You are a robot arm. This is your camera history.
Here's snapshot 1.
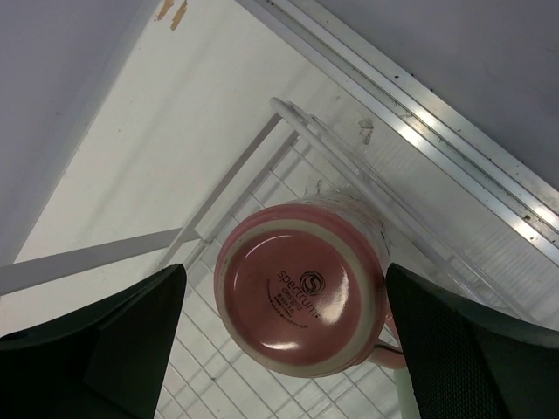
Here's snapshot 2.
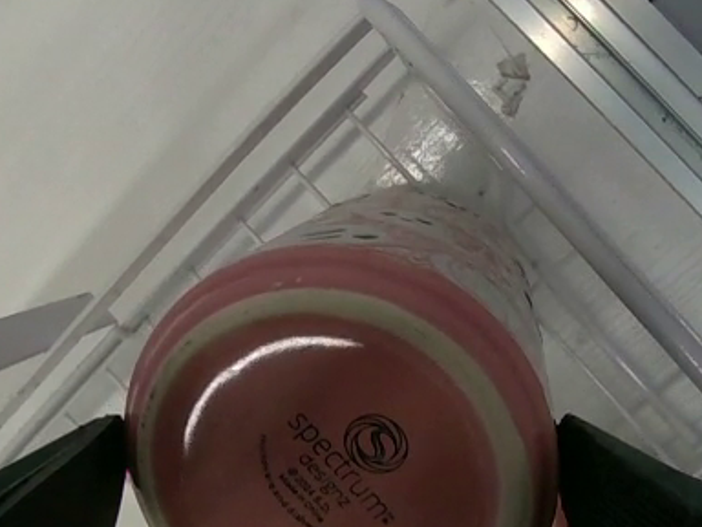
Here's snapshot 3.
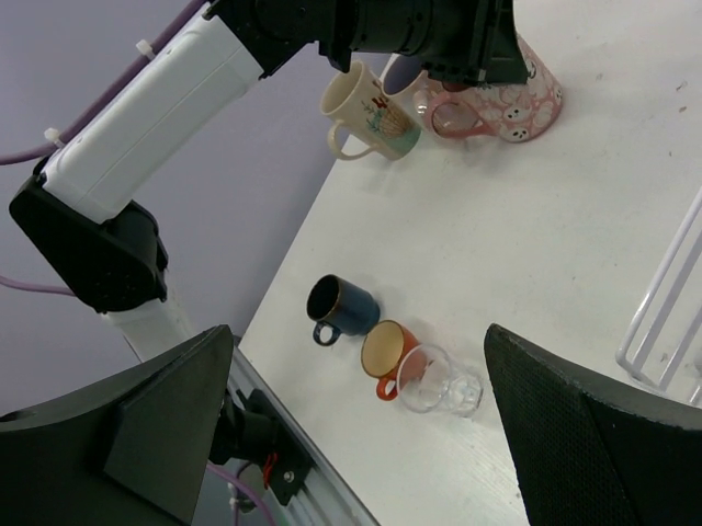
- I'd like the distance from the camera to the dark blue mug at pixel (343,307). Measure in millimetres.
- It's about 524 millimeters away.
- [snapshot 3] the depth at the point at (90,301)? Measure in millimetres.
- The depth is 366 millimeters.
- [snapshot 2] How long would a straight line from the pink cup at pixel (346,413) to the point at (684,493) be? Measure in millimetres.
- It's about 53 millimeters.
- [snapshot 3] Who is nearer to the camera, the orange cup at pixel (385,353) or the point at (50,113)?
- I'd say the orange cup at pixel (385,353).
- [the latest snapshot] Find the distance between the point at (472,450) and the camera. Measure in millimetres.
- 404 millimeters or so.
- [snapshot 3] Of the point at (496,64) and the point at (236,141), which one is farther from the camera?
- The point at (236,141) sits farther back.
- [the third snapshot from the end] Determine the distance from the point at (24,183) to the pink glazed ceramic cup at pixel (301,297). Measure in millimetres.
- Somewhere around 437 millimeters.
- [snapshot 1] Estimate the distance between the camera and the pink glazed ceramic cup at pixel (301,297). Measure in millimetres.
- 161 millimeters.
